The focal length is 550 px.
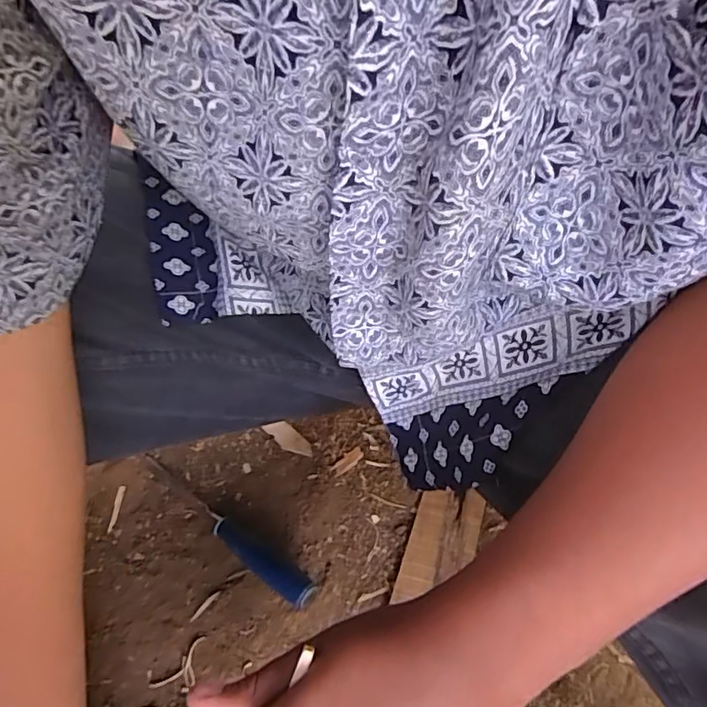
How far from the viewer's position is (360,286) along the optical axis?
24.5cm

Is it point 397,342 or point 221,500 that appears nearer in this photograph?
point 397,342

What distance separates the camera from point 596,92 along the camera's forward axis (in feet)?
0.535

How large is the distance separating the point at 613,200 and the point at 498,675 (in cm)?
19.0

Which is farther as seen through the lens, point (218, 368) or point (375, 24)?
point (218, 368)

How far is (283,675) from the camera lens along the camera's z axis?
252 mm

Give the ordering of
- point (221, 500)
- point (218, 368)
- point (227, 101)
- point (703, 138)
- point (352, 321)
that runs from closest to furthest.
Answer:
1. point (703, 138)
2. point (227, 101)
3. point (352, 321)
4. point (218, 368)
5. point (221, 500)

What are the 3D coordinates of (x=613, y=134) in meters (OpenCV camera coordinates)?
(0.082, -0.068, 0.173)

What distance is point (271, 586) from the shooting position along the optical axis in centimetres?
45.6

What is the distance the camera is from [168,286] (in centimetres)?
33.5

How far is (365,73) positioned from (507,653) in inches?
8.64

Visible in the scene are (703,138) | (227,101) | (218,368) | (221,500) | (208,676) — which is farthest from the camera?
(221,500)

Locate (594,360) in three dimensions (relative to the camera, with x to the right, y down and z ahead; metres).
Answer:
(0.118, 0.004, 0.266)

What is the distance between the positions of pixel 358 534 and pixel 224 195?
35.7 centimetres

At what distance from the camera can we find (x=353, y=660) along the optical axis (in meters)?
0.234

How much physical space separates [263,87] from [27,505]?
192mm

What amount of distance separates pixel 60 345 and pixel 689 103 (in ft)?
0.834

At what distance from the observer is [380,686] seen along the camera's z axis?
227 mm

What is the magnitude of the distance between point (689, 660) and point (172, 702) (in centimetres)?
36.0

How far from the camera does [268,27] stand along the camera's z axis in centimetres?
16.9

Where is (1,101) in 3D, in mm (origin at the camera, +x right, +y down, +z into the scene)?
(-116, -83, 188)

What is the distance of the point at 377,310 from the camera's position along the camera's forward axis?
257 millimetres
